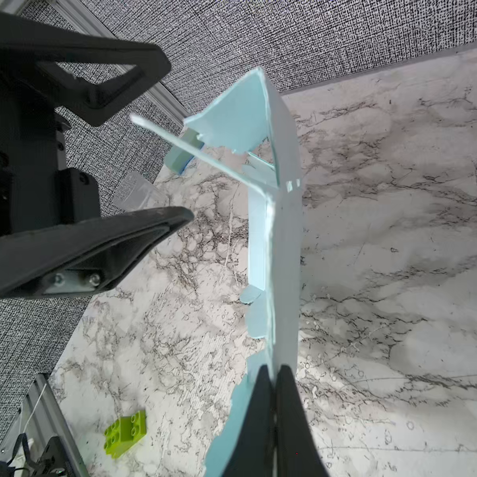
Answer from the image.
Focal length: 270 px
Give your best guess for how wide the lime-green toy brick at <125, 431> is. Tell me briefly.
Side to side, the width of the lime-green toy brick at <125, 431> is about 1.6 inches.

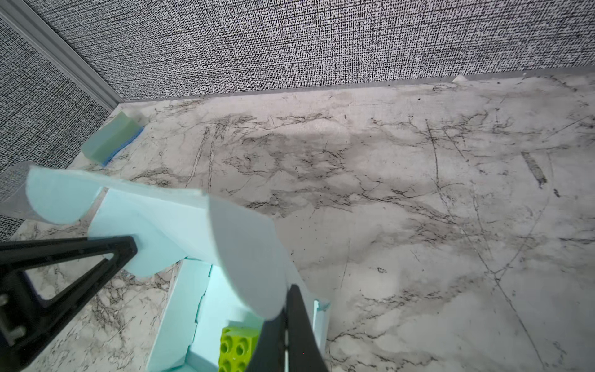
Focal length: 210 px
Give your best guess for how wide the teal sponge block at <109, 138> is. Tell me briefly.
Side to side, the width of the teal sponge block at <109, 138> is about 2.4 inches.

